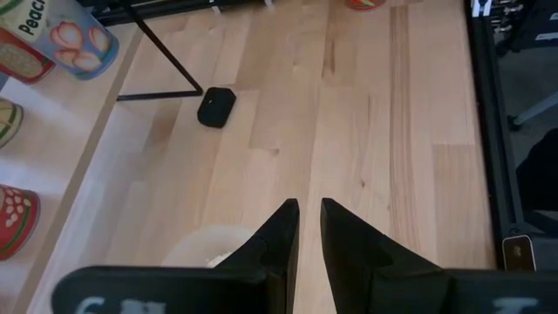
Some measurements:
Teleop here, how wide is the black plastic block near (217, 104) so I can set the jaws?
1.8 inches
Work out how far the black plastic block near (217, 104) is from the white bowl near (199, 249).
8.3 inches
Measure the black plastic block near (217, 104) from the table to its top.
1.0 inches
